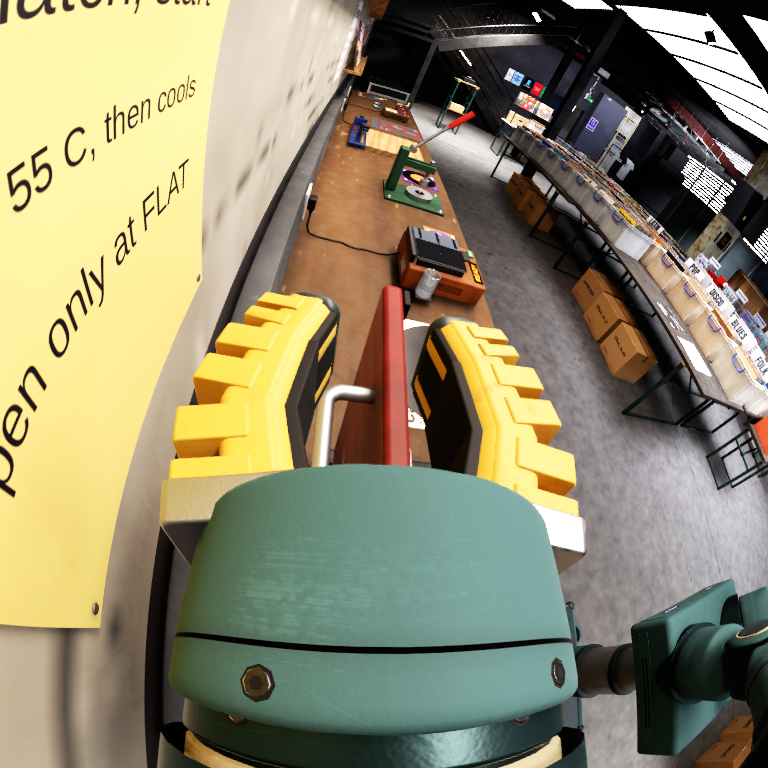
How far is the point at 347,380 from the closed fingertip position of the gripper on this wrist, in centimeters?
64.2

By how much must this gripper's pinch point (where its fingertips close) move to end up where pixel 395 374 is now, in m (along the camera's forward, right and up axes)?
(0.133, 0.010, 0.000)

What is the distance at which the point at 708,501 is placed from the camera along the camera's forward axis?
91.92 inches

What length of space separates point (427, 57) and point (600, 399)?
749.6 centimetres

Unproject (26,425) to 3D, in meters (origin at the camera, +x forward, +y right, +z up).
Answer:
(0.088, -0.131, -0.015)

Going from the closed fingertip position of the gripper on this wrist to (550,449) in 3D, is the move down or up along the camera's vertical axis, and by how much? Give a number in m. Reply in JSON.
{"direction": "down", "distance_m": 0.022}

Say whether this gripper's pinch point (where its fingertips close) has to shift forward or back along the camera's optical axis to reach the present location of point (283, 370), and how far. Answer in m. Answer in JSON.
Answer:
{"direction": "back", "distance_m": 0.035}

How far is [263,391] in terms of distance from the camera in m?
0.076

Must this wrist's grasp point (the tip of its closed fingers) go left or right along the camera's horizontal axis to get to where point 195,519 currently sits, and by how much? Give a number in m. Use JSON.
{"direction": "left", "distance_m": 0.028}

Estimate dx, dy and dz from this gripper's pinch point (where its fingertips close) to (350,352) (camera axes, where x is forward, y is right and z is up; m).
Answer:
(0.685, -0.072, 0.062)

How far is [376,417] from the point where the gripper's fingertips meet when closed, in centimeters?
13.7

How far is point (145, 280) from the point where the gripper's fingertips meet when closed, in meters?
0.166

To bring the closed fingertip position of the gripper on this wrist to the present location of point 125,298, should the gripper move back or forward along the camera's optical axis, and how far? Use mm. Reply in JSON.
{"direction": "forward", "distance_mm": 44}

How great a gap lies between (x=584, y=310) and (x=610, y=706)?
10.934 ft

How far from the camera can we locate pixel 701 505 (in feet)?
7.429

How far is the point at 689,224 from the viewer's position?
8611 millimetres

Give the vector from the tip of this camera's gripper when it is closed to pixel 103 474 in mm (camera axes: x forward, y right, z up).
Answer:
(41, -155, -57)

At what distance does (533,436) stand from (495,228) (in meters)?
4.199

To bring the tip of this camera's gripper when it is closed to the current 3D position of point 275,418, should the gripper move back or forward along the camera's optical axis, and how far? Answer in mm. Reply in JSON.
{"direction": "back", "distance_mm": 46}

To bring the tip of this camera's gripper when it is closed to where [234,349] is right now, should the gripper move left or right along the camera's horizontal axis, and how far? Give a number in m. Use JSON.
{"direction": "left", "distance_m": 0.035}
